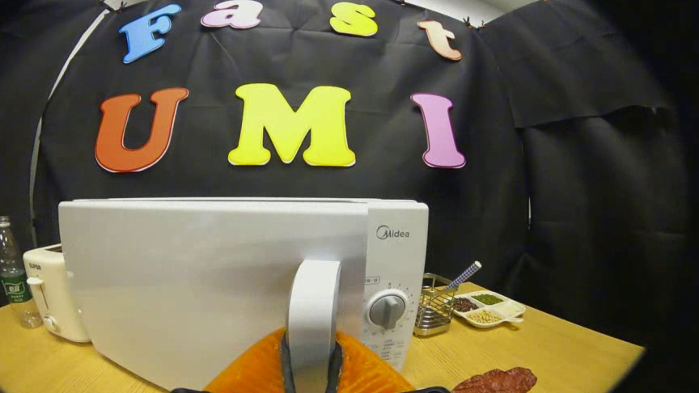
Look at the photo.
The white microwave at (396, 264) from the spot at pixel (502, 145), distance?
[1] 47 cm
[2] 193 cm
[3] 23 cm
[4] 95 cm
4

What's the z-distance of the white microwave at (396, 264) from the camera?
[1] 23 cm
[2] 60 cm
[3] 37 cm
1

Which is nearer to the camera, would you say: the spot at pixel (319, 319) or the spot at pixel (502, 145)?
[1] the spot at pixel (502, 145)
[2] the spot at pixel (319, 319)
2

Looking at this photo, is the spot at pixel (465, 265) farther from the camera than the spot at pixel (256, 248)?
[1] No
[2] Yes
2

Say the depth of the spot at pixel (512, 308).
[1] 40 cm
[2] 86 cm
1

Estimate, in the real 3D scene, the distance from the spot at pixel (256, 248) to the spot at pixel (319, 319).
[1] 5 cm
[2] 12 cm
1

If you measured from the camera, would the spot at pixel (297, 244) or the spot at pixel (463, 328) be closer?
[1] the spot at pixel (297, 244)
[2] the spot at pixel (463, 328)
1

